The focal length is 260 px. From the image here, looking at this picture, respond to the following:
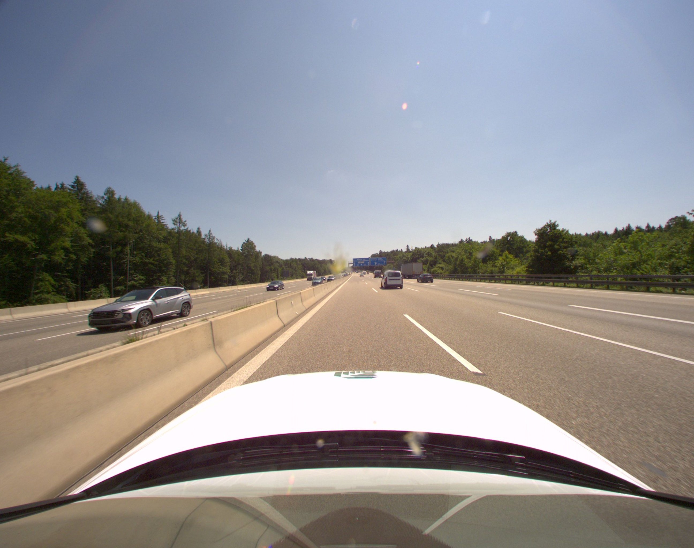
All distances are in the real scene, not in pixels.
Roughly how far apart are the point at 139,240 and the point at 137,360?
87.4m

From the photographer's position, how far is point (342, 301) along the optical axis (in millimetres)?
14599

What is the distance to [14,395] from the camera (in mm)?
1787

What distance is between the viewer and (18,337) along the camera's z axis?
10.6 meters

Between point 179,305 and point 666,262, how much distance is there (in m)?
35.2

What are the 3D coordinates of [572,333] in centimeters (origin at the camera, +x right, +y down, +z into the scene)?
(526, 143, 619)

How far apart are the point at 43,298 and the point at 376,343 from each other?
63.1 m

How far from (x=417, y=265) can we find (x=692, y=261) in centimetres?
4402

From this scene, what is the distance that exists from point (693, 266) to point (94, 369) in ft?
103

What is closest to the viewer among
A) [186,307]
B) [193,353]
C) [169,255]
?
[193,353]

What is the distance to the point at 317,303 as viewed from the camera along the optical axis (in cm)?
1391

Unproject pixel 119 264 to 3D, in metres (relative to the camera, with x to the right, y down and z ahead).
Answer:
(-56.81, -1.94, 63.46)

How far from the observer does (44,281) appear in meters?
41.1

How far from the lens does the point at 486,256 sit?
5610cm

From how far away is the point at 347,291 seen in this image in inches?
898

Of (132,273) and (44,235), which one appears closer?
(44,235)

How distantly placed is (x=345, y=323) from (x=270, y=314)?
7.43 feet

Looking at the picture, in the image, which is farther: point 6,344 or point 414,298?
point 414,298

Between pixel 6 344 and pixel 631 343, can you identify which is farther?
pixel 6 344

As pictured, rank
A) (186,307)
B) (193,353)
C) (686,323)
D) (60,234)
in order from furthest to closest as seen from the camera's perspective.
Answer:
(60,234)
(186,307)
(686,323)
(193,353)

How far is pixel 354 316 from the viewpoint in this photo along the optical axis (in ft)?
31.3

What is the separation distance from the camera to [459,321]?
26.1 ft

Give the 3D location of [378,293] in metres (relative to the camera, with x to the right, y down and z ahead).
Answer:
(2.04, 1.60, 19.56)
